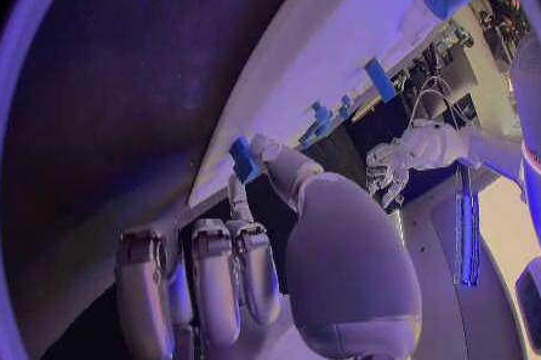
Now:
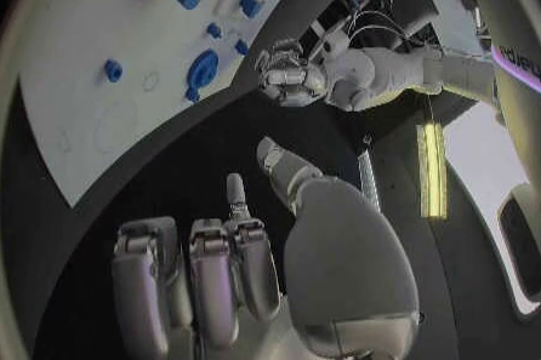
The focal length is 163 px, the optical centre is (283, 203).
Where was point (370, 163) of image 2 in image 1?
[400, 222]
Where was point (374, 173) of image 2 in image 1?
[403, 233]
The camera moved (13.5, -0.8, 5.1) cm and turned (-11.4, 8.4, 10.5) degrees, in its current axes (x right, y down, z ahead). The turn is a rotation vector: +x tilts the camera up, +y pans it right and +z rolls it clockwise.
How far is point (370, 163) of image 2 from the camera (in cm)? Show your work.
Match in image 1: (400, 222)
Lens distortion: too large to triangulate
Depth by eye ~ 230.0 cm
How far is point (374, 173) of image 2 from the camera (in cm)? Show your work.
Match in image 1: (403, 233)
Lens distortion: too large to triangulate
Depth by eye ~ 217.5 cm
